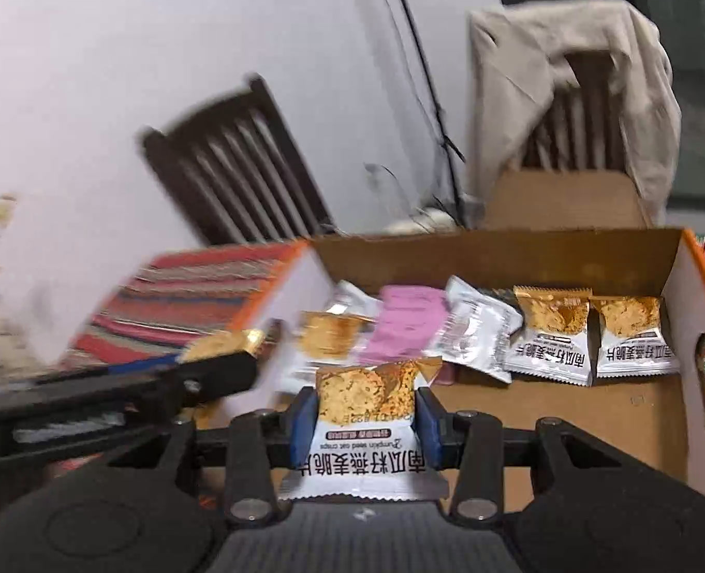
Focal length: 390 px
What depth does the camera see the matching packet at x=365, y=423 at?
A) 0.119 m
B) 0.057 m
A) 0.119 m

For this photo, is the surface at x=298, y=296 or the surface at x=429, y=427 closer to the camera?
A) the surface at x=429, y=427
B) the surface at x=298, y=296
A) the surface at x=429, y=427

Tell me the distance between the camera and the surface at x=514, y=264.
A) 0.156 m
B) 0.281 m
B) 0.281 m

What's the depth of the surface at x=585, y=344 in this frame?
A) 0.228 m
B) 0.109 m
A) 0.228 m

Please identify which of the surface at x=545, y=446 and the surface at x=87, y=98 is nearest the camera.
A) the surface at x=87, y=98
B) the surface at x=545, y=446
B) the surface at x=545, y=446

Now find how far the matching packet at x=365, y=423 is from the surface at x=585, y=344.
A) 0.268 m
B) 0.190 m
B) 0.190 m

